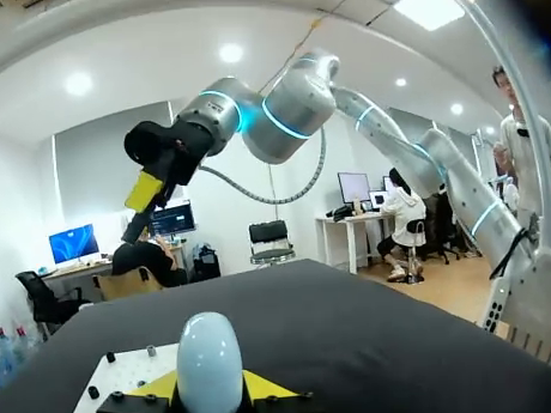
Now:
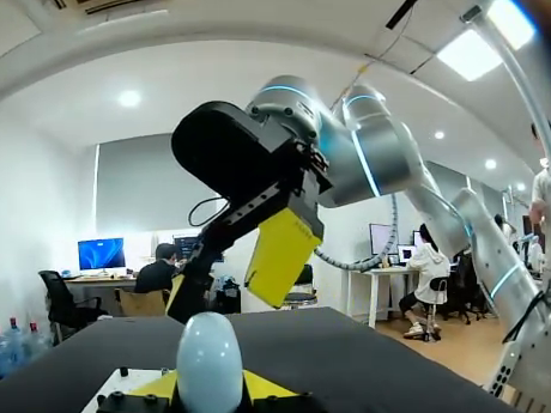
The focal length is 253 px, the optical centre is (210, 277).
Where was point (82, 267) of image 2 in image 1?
[56, 261]
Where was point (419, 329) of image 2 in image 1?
[401, 272]
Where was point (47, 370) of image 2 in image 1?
[37, 373]
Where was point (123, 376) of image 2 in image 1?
[111, 362]
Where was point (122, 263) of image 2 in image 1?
[96, 249]
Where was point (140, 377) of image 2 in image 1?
[127, 361]
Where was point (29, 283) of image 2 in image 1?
[8, 289]
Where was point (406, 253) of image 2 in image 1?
[378, 198]
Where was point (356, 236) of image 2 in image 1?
[325, 186]
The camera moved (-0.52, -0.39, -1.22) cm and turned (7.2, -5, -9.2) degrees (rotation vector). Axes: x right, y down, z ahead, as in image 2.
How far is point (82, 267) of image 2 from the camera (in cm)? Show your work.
Match in image 1: (56, 261)
Lens distortion: too large to triangulate
Depth by eye ≈ 253.7 cm
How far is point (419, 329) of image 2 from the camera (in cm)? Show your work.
Match in image 1: (401, 272)
Lens distortion: too large to triangulate
Depth by eye ≈ 197.7 cm
